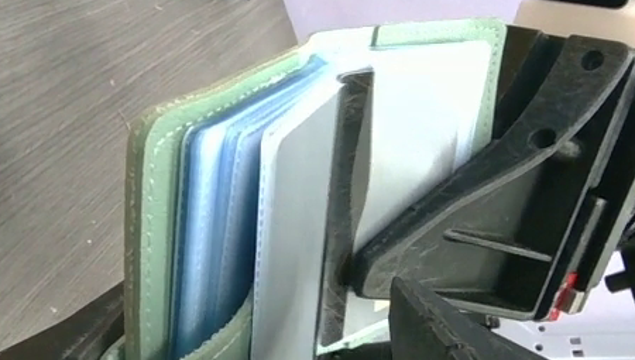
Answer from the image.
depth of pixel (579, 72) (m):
0.211
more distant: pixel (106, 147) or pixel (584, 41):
pixel (106, 147)
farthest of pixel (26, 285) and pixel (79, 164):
pixel (79, 164)
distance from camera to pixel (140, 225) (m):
0.093
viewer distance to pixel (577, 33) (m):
0.241
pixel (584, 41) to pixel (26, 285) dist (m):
0.248
